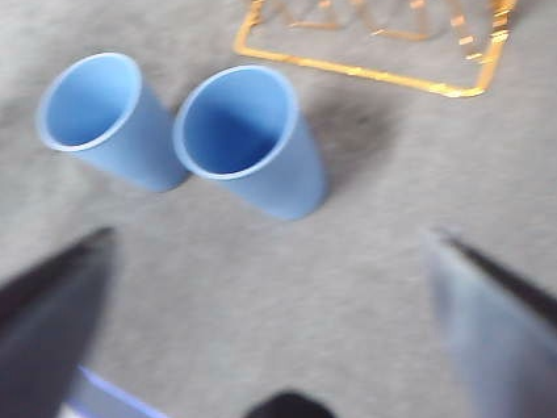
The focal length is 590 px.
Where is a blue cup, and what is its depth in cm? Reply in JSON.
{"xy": [241, 132], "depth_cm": 44.3}
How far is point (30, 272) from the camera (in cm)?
10.4
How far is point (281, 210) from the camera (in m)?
0.431
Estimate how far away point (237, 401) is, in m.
0.398
